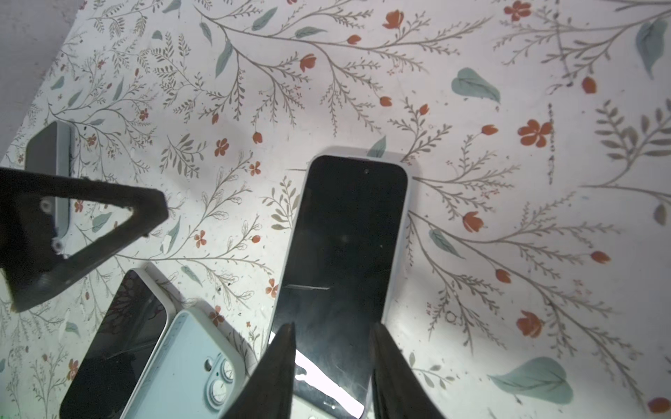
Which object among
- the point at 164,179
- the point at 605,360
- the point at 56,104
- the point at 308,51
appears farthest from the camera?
the point at 56,104

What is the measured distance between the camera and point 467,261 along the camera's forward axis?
138 millimetres

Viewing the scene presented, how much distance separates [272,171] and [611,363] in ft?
0.730

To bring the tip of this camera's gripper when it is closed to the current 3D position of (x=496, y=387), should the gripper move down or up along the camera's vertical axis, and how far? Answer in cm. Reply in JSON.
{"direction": "down", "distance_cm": 4.1}

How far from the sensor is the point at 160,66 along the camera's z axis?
0.271 m

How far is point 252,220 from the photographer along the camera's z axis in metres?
0.192

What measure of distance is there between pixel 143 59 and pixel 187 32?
0.071 m

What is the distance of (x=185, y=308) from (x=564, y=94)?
0.305m

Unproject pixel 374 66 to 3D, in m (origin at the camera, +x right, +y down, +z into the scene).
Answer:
(0.031, -0.098, 0.179)

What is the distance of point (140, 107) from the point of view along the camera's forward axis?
0.270 m

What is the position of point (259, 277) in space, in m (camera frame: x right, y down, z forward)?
(-0.057, 0.053, 0.181)

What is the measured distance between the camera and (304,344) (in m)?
0.159

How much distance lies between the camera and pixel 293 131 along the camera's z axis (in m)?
0.194

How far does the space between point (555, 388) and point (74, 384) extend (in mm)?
369

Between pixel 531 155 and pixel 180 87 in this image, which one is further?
pixel 180 87

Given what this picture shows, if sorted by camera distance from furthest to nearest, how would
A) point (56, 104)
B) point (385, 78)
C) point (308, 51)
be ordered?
point (56, 104) > point (308, 51) > point (385, 78)

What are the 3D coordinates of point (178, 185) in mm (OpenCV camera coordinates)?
(-151, -16, 227)

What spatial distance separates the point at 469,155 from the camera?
0.148 meters

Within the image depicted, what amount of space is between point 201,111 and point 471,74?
238 millimetres

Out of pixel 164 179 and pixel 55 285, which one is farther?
pixel 164 179

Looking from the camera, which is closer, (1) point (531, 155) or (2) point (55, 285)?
(2) point (55, 285)

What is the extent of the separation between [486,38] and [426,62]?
3.9cm

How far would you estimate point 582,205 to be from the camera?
0.412 feet

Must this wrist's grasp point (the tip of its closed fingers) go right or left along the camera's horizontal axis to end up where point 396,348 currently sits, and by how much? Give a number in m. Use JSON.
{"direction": "right", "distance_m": 0.022}

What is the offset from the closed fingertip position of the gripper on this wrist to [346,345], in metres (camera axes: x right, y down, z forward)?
(0.009, 0.033, 0.053)

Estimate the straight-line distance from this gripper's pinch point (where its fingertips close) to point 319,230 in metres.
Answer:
0.076

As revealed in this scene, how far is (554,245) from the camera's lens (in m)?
0.126
